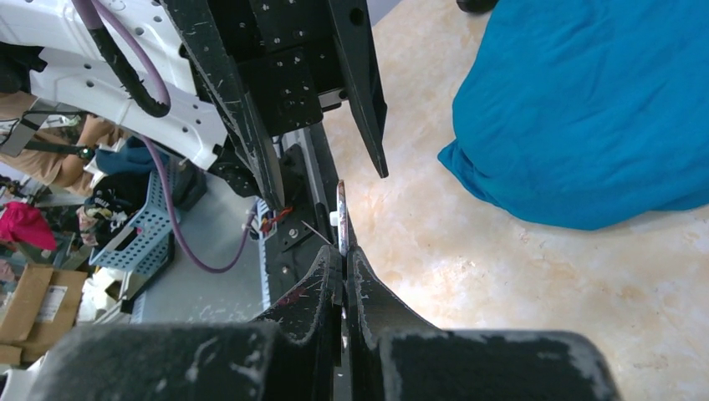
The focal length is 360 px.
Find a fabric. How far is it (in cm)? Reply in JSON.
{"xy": [22, 225], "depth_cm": 245.8}
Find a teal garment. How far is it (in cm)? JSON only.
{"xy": [577, 149], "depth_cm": 28.5}
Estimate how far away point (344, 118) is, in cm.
59.5
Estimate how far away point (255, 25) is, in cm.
19.5
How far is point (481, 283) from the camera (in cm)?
33.6
